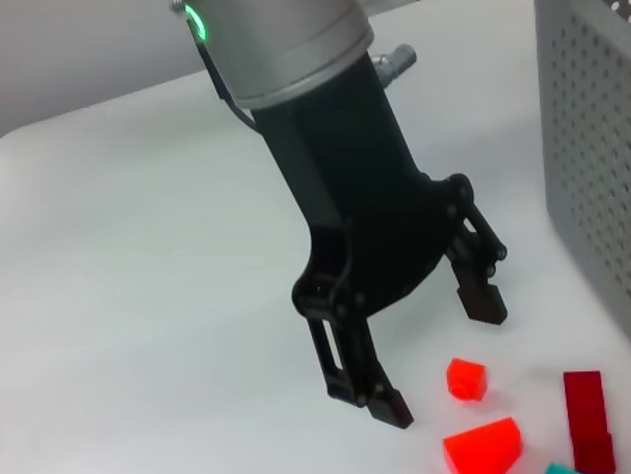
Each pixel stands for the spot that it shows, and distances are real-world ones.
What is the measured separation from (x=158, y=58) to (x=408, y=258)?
1.487ft

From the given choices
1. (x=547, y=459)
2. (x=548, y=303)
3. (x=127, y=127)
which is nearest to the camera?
(x=547, y=459)

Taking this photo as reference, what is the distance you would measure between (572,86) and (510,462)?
0.528 ft

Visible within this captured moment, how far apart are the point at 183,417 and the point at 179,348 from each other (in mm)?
48

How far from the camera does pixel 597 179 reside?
0.373 metres

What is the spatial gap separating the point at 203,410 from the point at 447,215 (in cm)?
17.0

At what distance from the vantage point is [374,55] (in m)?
0.657

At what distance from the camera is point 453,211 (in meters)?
0.334

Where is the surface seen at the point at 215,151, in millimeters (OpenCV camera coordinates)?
(-71, -61, 602)

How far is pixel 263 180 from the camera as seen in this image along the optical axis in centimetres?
56.3

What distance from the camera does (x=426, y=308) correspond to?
0.445 m

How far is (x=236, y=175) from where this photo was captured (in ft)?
1.883

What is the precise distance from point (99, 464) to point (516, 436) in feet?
0.650

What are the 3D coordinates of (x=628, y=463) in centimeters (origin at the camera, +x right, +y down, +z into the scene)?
(12.8, 9.3, 35.7)

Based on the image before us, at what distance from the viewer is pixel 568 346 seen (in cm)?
40.8

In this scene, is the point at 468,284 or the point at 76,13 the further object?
the point at 76,13

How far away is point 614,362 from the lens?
39.7cm

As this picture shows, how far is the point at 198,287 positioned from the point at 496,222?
0.174 m

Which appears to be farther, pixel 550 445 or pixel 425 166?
pixel 425 166

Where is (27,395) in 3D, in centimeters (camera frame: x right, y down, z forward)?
(-15.7, 8.6, 45.5)

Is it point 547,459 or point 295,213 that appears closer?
point 547,459

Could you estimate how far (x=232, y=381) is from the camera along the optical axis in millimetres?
433

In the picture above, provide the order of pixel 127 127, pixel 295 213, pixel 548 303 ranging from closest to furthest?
pixel 548 303 → pixel 295 213 → pixel 127 127
